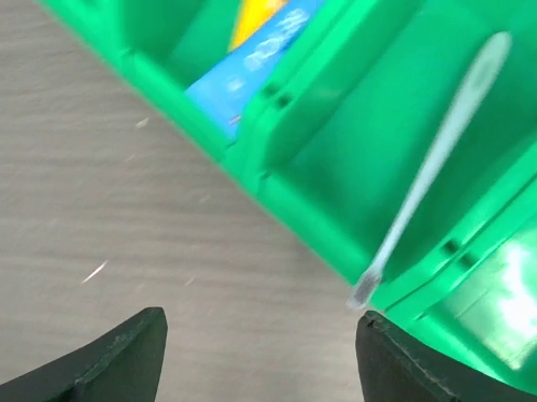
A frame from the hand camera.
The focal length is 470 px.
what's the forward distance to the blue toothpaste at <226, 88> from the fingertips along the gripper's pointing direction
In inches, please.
Approx. 7.1 inches.

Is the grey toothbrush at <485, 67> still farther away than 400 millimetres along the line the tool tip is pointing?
no

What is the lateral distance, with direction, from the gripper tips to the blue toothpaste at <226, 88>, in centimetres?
Something like 2.1 centimetres left.

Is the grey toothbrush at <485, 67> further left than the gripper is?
no

